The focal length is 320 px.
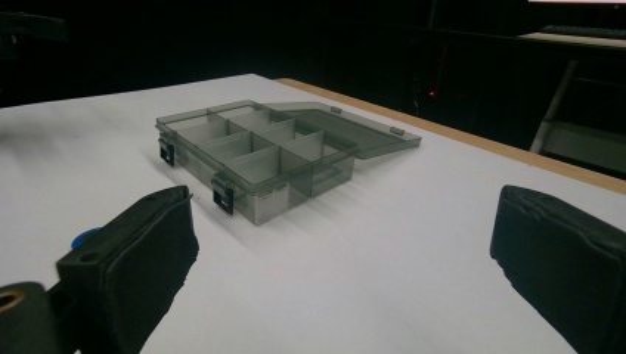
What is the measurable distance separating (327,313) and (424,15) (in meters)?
1.891

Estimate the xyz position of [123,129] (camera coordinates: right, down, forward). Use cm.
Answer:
(-26.0, -6.6, 43.8)

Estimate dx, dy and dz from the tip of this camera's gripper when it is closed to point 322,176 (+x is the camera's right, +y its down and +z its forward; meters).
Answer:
(0.001, -0.007, 0.195)

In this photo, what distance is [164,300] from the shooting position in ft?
0.242

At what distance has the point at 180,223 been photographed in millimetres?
80

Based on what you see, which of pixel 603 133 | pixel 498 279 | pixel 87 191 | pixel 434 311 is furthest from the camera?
pixel 603 133

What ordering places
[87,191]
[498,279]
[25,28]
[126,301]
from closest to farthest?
[126,301], [498,279], [87,191], [25,28]

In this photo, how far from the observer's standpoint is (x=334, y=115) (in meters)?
0.508

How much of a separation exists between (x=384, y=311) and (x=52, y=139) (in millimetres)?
440

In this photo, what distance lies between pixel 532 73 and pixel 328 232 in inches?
62.52

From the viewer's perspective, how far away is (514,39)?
0.985 m

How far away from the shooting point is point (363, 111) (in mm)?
563

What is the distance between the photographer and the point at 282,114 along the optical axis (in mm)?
400

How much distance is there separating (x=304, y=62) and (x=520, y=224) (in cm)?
142.2

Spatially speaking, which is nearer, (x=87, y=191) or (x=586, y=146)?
(x=87, y=191)

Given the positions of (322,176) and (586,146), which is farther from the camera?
(586,146)

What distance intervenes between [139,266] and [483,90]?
1728mm

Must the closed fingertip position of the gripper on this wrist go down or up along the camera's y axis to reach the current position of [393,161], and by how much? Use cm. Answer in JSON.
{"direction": "up", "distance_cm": 2.5}

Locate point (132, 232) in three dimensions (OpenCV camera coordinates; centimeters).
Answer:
(-3.7, 1.1, 6.5)

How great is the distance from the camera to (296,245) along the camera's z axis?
0.831 feet

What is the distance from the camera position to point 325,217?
28.7cm

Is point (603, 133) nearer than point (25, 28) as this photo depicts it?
No

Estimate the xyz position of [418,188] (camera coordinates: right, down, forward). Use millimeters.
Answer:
(112, 12, 340)

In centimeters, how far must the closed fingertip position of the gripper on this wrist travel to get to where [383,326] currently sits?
12.3

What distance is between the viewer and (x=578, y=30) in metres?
1.129

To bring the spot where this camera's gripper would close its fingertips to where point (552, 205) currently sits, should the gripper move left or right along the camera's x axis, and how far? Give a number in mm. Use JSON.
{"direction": "right", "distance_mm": 47}
